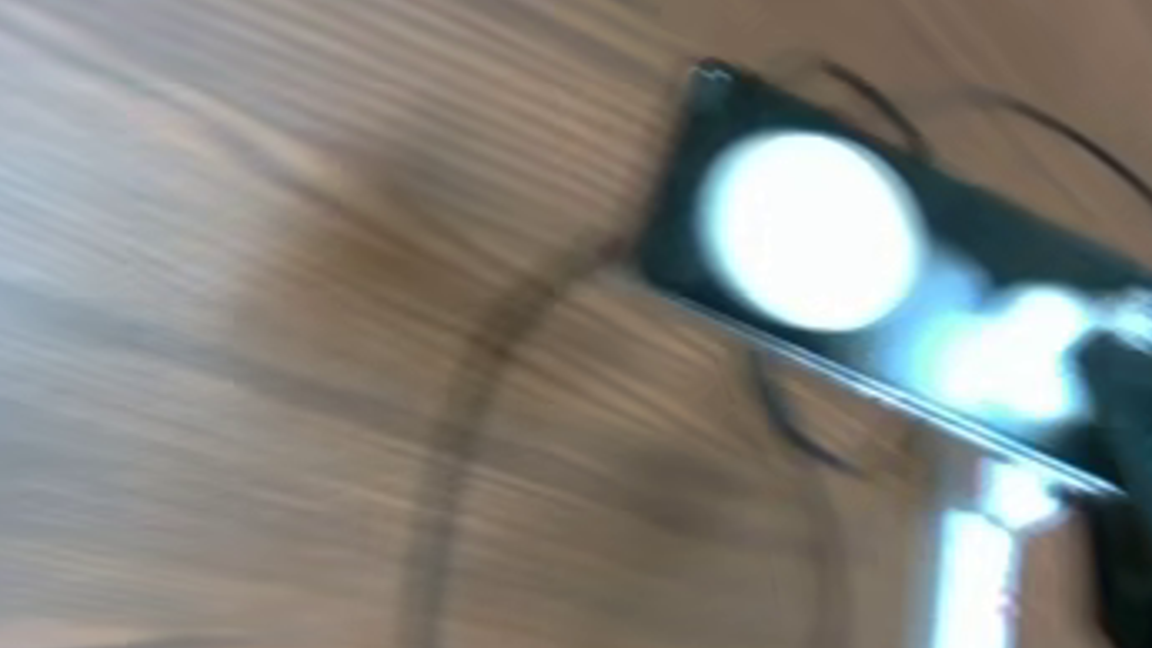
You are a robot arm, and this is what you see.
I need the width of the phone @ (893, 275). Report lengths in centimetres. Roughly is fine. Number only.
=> 6
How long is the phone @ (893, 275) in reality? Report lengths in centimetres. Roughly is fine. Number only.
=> 13
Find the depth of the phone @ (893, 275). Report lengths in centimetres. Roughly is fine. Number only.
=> 29
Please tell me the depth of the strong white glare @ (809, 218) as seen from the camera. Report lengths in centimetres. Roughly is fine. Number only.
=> 29
